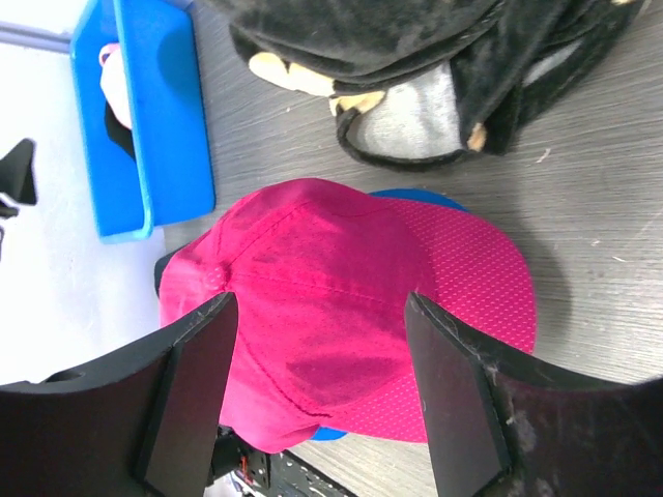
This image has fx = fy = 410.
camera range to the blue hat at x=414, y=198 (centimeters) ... 32.3
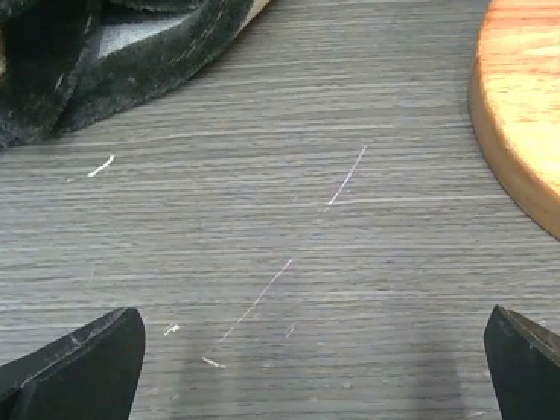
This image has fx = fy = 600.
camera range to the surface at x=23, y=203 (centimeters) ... 22.6
